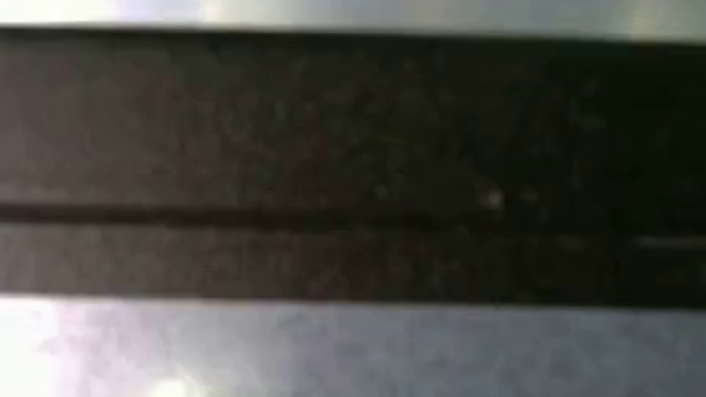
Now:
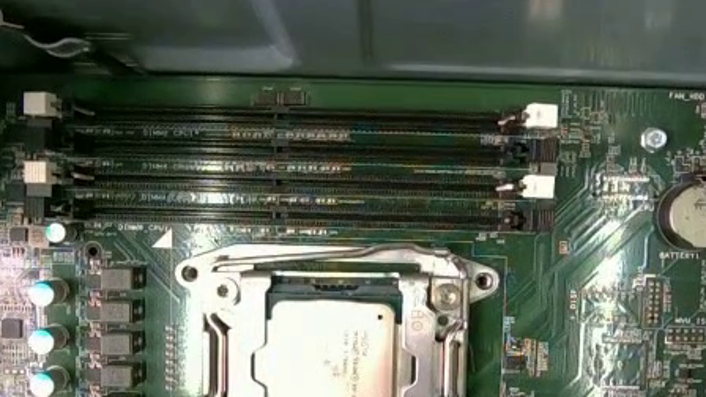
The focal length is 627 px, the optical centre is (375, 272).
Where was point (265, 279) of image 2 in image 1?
out of view
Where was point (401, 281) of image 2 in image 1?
out of view
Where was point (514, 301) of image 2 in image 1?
out of view
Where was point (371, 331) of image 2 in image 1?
out of view
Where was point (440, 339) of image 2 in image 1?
out of view
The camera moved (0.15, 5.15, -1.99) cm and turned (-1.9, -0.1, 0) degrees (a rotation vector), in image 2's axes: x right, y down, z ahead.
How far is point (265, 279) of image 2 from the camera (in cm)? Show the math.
Match in image 1: out of view, so can't triangulate
Depth ≈ 19.4 cm
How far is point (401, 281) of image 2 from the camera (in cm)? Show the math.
Match in image 1: out of view, so can't triangulate
Depth ≈ 19.2 cm
